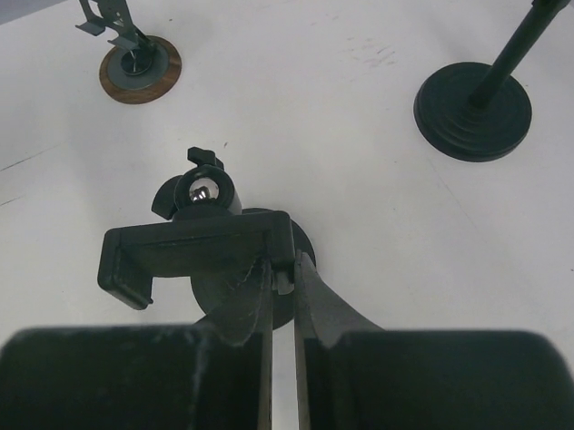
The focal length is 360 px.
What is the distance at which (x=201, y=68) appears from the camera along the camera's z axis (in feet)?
1.32

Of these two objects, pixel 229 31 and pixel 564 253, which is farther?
pixel 229 31

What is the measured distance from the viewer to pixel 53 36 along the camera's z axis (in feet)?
1.42

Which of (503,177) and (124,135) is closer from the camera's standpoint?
(503,177)

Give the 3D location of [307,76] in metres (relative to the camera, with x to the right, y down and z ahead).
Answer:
(0.023, -0.153, 0.393)

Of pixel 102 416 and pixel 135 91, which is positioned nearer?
pixel 102 416

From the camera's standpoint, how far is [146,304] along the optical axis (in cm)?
14.9

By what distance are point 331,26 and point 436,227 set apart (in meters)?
0.26

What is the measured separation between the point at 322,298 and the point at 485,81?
1.051ft

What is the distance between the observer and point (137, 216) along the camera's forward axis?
13.59 inches

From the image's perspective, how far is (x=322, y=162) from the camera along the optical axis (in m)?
0.36

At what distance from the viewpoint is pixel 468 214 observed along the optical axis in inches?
13.03

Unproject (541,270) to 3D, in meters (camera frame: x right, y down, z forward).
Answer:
(0.226, 0.050, 0.311)

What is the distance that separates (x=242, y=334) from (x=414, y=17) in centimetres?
45.7

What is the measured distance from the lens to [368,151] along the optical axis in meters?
0.36

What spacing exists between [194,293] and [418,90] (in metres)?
0.31

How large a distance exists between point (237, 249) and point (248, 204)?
20.4 centimetres

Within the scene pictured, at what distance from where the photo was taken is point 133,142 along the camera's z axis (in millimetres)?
374

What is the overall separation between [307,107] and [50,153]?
10.96 inches

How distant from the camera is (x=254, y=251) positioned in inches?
5.70

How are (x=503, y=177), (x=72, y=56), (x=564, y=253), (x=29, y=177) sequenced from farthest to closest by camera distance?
(x=72, y=56) > (x=29, y=177) > (x=503, y=177) > (x=564, y=253)

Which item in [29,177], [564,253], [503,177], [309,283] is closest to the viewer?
[309,283]

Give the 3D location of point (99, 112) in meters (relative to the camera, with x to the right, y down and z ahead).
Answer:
(-0.207, -0.113, 0.390)
